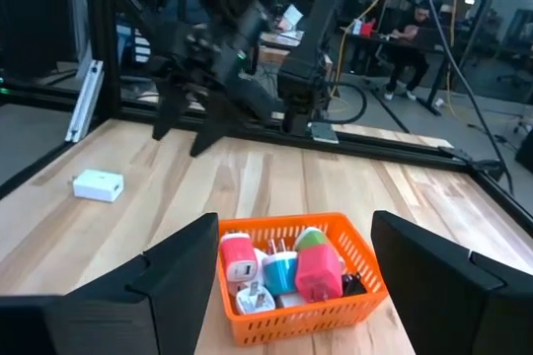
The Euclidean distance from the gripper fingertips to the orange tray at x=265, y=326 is 17.8 centimeters.
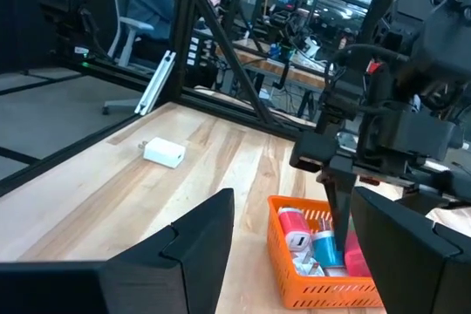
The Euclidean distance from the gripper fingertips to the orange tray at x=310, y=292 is 17.6 centimeters.
